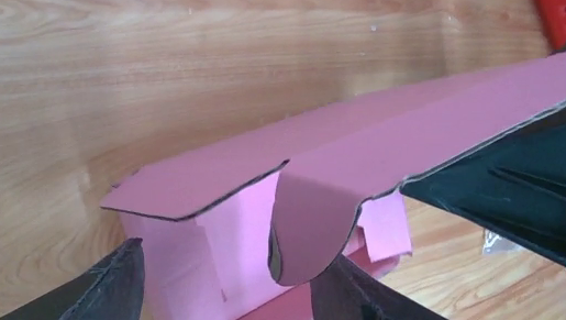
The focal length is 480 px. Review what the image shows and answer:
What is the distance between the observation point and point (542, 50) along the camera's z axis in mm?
375

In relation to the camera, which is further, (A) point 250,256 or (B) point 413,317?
(A) point 250,256

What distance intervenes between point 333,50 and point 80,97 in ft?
0.42

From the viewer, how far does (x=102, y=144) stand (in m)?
0.17

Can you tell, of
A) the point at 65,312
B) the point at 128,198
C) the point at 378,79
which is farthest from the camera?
the point at 378,79

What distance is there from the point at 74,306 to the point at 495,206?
6.72 inches

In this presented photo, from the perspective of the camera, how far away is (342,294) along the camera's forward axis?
10.9 cm

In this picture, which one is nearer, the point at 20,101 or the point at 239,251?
the point at 20,101

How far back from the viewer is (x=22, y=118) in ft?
0.51

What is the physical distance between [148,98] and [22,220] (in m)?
0.07

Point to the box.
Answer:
[285,212]

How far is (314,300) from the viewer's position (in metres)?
0.14

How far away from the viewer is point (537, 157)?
0.622ft

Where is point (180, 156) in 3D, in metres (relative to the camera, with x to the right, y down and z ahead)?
(-0.041, -0.001, 0.188)

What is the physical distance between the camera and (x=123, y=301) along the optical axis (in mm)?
113

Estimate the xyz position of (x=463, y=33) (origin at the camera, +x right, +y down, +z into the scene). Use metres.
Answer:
(0.111, -0.078, 0.315)

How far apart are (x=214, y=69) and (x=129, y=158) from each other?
54mm

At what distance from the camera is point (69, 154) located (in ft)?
0.54
